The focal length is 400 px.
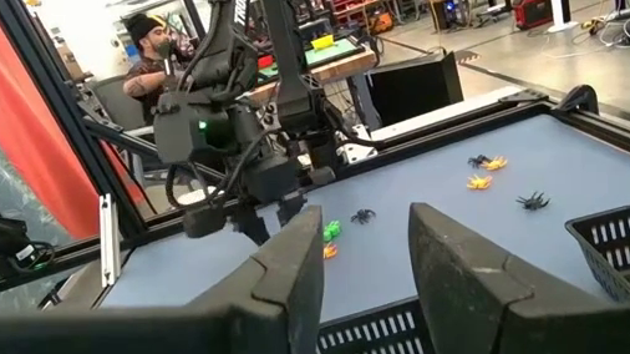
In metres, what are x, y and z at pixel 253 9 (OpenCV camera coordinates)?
(-0.091, -0.249, 0.589)

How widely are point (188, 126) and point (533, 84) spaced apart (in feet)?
10.770

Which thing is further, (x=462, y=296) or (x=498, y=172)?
(x=498, y=172)

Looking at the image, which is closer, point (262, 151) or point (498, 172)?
point (262, 151)

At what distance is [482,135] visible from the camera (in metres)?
0.642

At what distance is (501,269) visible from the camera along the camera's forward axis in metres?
0.068

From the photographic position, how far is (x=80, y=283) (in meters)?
0.667

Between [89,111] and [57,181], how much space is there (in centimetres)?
250.2

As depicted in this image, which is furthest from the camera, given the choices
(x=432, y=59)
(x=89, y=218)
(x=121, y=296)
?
(x=89, y=218)

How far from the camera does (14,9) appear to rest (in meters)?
0.581

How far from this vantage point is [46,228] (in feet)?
8.333

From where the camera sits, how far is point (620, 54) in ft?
9.777

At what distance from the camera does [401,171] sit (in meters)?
0.624

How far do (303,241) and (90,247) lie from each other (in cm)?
78.3

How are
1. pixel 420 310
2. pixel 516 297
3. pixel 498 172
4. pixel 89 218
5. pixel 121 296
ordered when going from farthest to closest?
pixel 89 218 > pixel 121 296 > pixel 498 172 > pixel 420 310 > pixel 516 297

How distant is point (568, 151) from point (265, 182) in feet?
1.273

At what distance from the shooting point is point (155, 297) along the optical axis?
0.546 meters

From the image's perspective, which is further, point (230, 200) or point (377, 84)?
point (377, 84)

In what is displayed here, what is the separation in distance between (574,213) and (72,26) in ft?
14.502

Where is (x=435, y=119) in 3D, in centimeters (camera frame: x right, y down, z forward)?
(22.2, -10.7, 73.6)

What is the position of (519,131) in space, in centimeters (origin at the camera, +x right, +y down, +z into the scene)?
(31.3, -7.0, 60.4)

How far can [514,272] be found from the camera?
0.219ft

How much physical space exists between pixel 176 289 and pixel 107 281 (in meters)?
0.154
